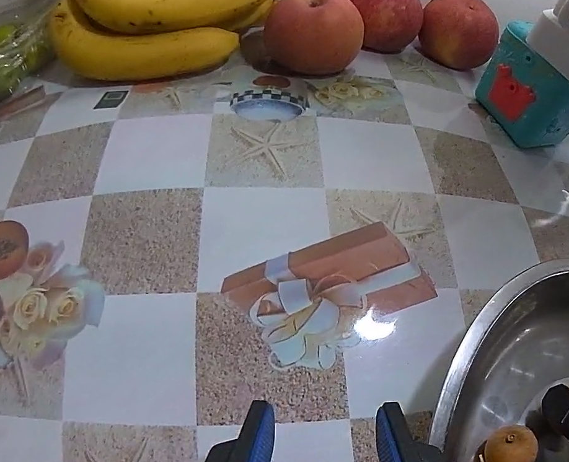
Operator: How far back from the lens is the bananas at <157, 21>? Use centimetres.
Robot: approximately 23.4 cm
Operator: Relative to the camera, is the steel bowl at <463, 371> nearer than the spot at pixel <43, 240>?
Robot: yes
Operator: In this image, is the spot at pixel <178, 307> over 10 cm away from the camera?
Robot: yes
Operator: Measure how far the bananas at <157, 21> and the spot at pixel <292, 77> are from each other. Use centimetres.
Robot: approximately 10.9 cm
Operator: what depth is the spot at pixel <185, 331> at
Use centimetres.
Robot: approximately 16.4 cm
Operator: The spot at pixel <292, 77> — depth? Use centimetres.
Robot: approximately 27.1 cm
